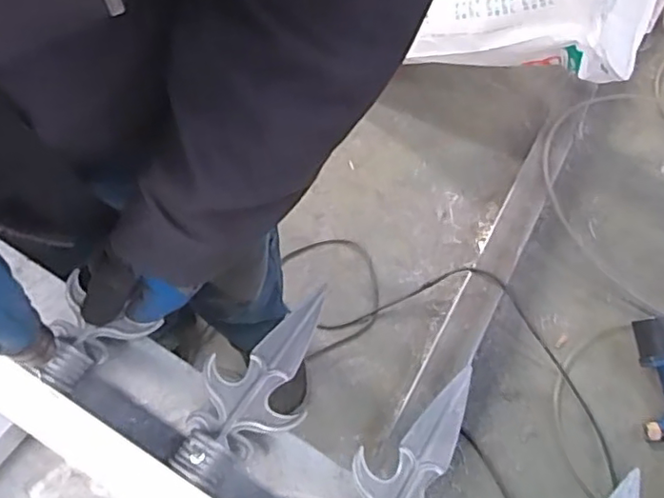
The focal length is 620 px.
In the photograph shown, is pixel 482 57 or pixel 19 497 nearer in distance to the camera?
pixel 19 497

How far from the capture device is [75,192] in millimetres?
420

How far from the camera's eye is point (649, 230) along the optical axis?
4.112 ft

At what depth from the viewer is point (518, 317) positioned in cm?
117.8

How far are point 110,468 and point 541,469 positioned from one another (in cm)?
85.2

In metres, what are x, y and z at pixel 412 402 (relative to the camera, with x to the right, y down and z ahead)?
(0.143, 0.266, 1.081)

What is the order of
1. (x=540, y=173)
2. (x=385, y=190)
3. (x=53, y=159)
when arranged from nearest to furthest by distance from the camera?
(x=53, y=159), (x=540, y=173), (x=385, y=190)

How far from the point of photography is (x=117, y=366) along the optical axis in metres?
0.516

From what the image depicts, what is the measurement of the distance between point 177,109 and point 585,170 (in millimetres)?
1124

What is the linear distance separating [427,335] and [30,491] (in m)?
0.820

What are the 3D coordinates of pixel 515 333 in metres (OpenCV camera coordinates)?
(0.363, 0.166, 1.187)

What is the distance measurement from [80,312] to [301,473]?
0.691 feet

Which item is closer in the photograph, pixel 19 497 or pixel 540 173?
pixel 19 497

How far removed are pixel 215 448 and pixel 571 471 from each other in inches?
32.15

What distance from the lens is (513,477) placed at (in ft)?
3.573

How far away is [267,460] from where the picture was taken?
479mm

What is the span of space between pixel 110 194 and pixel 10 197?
8.6 cm

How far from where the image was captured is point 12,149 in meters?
0.374

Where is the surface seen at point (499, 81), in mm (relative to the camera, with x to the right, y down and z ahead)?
(419, -417, 1481)

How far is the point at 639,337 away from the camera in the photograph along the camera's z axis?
1.080 meters

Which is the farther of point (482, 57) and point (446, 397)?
point (482, 57)

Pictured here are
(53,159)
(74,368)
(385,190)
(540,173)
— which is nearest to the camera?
(53,159)

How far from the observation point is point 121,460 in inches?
17.42
